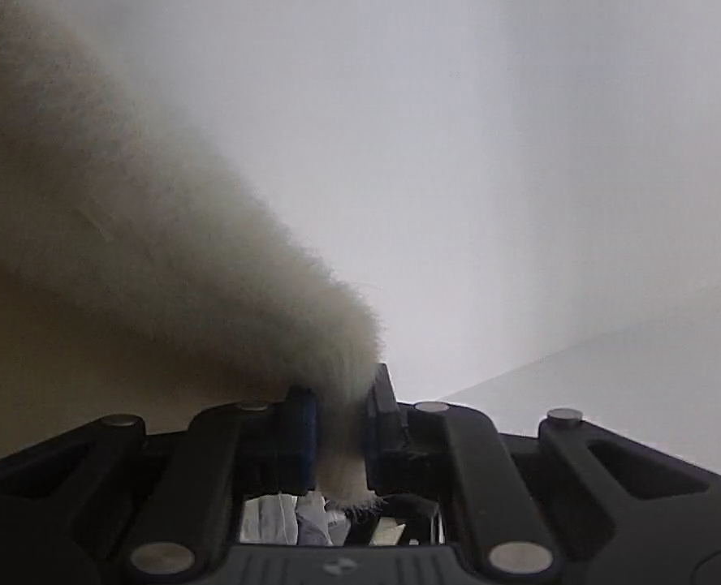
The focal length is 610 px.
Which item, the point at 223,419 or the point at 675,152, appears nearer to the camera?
the point at 223,419

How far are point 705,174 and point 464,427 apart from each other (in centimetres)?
202.5

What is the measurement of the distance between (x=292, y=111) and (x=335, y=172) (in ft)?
0.62

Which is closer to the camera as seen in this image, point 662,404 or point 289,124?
point 289,124

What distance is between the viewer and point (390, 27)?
1260mm

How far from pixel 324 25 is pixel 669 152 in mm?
1119

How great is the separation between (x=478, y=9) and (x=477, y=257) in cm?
69.1

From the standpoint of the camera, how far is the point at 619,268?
188.0 centimetres

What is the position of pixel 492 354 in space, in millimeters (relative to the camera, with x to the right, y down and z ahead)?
(425, 204, 1942)

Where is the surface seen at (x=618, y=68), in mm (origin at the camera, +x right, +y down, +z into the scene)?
(695, -586, 1454)

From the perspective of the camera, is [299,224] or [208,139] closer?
[208,139]

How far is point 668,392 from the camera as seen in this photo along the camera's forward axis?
5.920 feet

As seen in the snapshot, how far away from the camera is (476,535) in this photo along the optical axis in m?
0.07

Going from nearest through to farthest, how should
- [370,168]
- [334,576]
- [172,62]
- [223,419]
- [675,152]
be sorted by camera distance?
[334,576]
[223,419]
[172,62]
[370,168]
[675,152]

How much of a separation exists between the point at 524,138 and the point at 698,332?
1050mm

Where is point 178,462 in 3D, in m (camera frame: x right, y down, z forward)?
(-0.027, 0.026, 0.085)

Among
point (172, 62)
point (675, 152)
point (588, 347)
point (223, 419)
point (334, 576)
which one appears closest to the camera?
point (334, 576)

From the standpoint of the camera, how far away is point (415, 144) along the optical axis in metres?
1.45

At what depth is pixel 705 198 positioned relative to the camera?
5.932 ft

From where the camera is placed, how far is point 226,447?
9.2 centimetres

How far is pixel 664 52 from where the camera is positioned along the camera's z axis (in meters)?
1.46

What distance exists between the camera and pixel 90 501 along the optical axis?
0.07 meters

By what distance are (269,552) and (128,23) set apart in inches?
50.51
